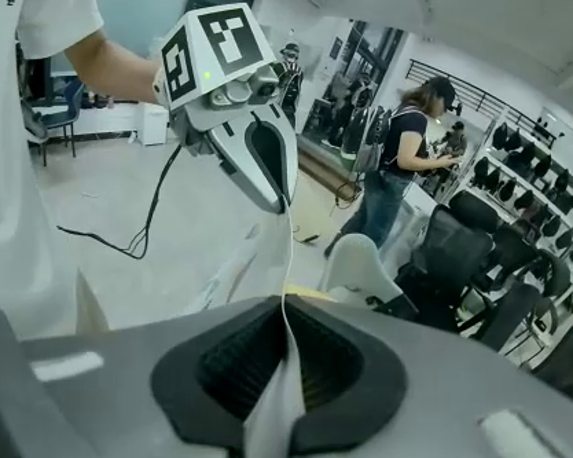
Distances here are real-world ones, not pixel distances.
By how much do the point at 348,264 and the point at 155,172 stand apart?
81.05 inches

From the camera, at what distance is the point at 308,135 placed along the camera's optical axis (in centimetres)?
400.1

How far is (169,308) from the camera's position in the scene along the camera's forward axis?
1.096 meters

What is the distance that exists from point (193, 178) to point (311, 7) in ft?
11.888

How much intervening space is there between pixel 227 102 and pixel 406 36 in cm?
889.5

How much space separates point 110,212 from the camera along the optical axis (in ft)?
4.487

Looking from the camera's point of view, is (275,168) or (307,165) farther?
(307,165)

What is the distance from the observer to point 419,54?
5.210 meters

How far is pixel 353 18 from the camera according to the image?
231.5 cm

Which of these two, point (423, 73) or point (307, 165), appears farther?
point (423, 73)

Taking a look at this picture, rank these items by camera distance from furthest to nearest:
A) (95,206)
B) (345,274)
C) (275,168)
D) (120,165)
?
(120,165)
(95,206)
(345,274)
(275,168)

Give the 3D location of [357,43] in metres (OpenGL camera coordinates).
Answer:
(1.897, 4.689, -3.914)

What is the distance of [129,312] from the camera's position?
0.979 metres

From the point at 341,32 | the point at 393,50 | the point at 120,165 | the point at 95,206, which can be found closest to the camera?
the point at 95,206

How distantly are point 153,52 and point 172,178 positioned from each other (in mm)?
1597

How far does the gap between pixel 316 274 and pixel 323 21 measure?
172.83 inches

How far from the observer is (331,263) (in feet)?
2.596

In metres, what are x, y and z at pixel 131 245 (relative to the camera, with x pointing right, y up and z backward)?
(-1.078, -0.147, -1.267)

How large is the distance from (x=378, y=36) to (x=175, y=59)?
736.6 cm

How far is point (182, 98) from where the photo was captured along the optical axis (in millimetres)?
134

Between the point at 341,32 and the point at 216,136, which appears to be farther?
the point at 341,32

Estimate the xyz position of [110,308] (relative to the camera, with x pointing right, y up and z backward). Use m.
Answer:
(-0.964, -0.479, -0.939)

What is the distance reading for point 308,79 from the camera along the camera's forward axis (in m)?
3.382
